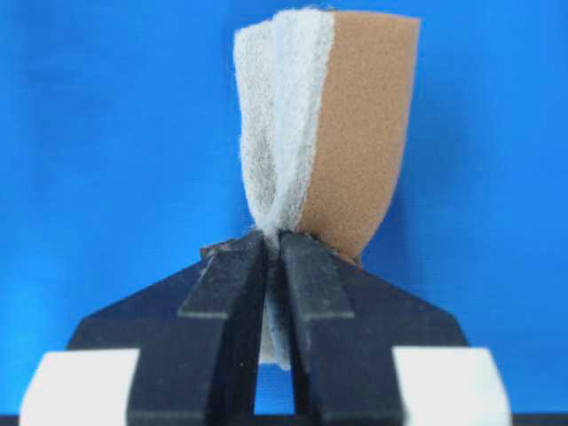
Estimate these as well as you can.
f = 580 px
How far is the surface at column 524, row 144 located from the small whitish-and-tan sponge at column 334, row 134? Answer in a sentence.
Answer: The distance separating the surface at column 524, row 144 and the small whitish-and-tan sponge at column 334, row 134 is roughly 7.6 cm.
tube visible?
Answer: no
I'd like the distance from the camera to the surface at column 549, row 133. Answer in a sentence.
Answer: The distance from the camera to the surface at column 549, row 133 comes out to 18.7 cm.
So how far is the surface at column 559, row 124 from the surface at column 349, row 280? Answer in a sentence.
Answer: Measured in 3D, the distance from the surface at column 559, row 124 to the surface at column 349, row 280 is 12.5 cm.
